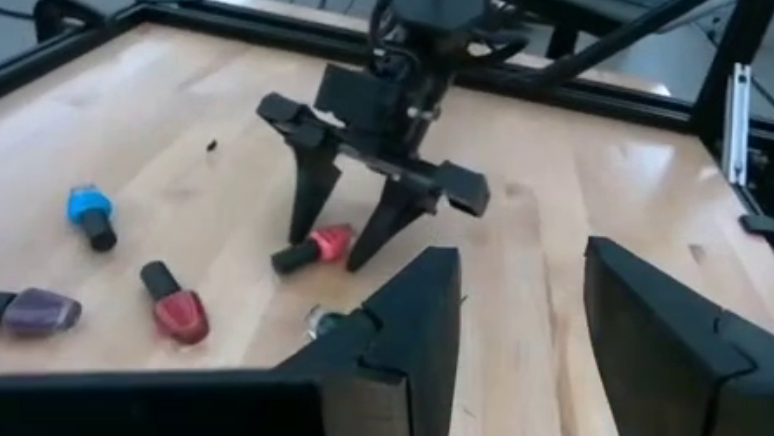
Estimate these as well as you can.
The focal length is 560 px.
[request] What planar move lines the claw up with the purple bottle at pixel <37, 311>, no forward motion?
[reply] 242 mm to the left, then 124 mm down
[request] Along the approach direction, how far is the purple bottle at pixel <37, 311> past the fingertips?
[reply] 156 mm
